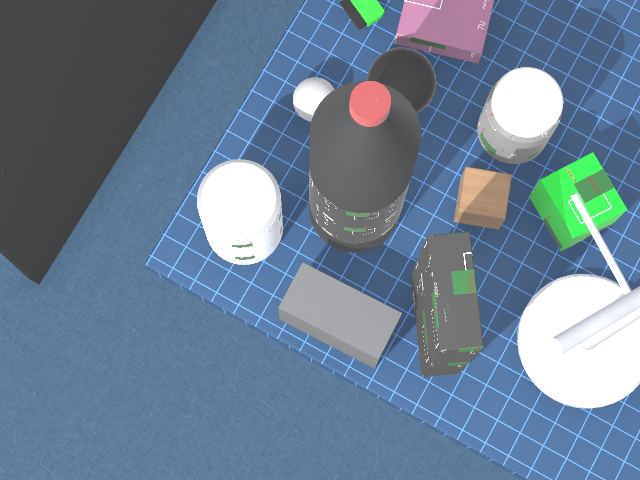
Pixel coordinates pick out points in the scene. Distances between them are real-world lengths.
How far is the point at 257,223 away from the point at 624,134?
39.0cm

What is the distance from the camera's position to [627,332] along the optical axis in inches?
46.60

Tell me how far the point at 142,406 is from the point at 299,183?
89.9cm

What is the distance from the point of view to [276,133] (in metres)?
1.24

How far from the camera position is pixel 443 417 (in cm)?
117.8

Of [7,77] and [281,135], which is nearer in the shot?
[281,135]

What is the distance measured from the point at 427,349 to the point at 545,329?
0.448 ft

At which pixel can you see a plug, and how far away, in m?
(363, 11), 1.259 m

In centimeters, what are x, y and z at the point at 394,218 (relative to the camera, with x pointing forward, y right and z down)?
(114.4, 6.7, -1.9)

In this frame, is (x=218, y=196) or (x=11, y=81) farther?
(x=11, y=81)

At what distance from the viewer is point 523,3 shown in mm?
1273

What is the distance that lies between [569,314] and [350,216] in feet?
0.82

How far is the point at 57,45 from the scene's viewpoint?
1615 millimetres

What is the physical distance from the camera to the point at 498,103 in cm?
114.9

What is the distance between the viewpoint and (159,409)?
2.02 m

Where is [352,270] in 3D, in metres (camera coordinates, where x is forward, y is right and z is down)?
(1.208, 0.031, 0.029)

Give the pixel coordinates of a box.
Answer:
[561, 204]

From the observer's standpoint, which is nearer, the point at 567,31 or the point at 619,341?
the point at 619,341

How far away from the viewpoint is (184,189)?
2107 mm
